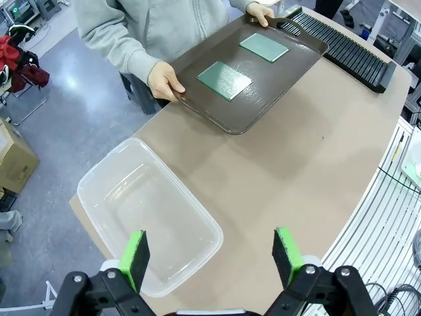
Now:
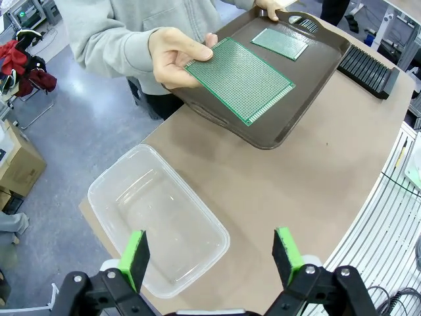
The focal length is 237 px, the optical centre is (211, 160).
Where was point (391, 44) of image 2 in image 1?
[387, 40]
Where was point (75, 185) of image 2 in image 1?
[68, 181]
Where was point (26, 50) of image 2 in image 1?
[19, 45]
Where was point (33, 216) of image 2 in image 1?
[27, 214]
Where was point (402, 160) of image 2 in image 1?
[398, 155]
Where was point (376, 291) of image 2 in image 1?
[373, 288]
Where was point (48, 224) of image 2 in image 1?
[41, 221]
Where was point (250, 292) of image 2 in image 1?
[244, 290]
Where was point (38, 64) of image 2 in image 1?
[31, 59]
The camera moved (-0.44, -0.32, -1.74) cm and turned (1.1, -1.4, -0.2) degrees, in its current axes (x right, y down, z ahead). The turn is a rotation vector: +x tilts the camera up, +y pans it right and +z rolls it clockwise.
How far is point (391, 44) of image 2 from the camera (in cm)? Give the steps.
In image 1: (387, 40)
Lens distortion: too large to triangulate
Depth by eye ≈ 185.2 cm
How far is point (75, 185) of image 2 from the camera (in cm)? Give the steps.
In image 1: (68, 181)
Lens distortion: too large to triangulate
Depth by eye ≈ 161.0 cm
